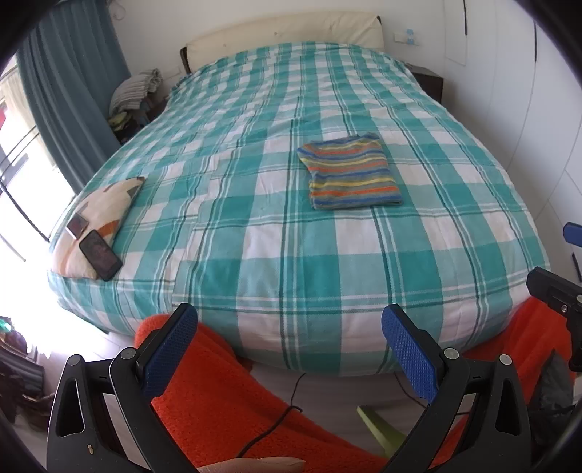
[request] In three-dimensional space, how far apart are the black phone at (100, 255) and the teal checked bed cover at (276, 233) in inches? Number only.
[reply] 19.3
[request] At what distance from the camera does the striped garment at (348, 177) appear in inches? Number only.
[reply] 17.9
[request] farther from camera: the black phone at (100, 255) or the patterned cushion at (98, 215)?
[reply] patterned cushion
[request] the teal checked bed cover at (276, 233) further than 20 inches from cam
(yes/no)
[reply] no
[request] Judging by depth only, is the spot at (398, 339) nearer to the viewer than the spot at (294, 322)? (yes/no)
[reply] yes
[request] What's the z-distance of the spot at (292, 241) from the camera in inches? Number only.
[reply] 16.0
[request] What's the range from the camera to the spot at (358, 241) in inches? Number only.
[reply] 15.0
